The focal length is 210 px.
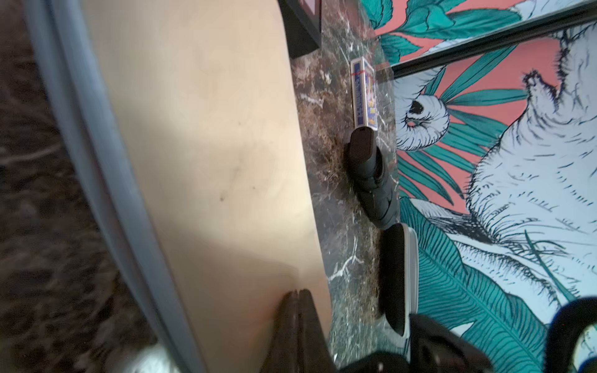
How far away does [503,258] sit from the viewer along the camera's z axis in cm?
54.1

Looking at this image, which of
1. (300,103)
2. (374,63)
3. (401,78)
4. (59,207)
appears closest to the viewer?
(59,207)

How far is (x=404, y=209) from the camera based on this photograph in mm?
672

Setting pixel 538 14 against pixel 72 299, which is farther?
pixel 538 14

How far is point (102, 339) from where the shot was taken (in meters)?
0.071

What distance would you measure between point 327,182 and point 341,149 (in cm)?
5.8

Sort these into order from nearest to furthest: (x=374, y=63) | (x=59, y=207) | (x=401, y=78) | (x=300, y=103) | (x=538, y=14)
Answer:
(x=59, y=207) < (x=300, y=103) < (x=374, y=63) < (x=538, y=14) < (x=401, y=78)

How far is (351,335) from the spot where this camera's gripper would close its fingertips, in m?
0.223

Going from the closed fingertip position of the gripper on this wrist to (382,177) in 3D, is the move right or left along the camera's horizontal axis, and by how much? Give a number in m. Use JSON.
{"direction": "right", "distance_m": 0.109}

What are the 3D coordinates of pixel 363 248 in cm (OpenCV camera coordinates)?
(10.7, 9.5, 31.6)

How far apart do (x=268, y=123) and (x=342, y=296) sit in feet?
0.723

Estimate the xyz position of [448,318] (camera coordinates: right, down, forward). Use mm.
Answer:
(454, 374, 608)

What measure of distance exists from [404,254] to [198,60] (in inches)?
15.72

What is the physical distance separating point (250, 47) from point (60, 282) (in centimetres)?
9.8

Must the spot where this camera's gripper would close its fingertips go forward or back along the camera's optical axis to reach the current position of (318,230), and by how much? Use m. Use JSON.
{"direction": "forward", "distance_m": 0.106}

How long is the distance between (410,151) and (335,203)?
0.546 meters

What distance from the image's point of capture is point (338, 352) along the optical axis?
22.7 centimetres

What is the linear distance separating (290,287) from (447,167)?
68.7 centimetres

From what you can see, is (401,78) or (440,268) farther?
(401,78)

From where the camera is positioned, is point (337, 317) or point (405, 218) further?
point (405, 218)

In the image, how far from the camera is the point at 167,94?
61 millimetres

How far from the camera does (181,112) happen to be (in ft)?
0.207

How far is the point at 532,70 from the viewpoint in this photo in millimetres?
511

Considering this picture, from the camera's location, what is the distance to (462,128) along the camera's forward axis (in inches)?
23.12

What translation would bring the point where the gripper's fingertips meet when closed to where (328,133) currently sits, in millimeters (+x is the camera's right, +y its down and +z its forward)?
(39, -100, 134)

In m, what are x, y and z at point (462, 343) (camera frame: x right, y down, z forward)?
(0.114, 0.102, 0.140)

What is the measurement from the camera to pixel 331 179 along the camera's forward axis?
0.231 meters
